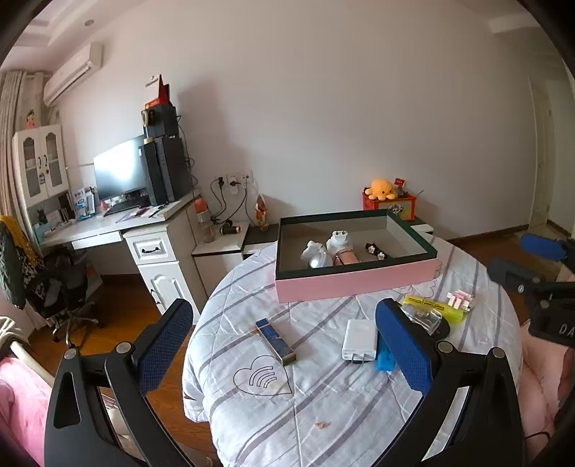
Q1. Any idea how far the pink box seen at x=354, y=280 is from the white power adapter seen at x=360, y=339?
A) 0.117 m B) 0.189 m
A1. A)

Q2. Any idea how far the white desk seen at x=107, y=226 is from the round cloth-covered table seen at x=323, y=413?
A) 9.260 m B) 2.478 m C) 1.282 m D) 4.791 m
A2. C)

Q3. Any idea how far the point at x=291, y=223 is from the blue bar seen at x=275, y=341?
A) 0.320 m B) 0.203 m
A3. A)

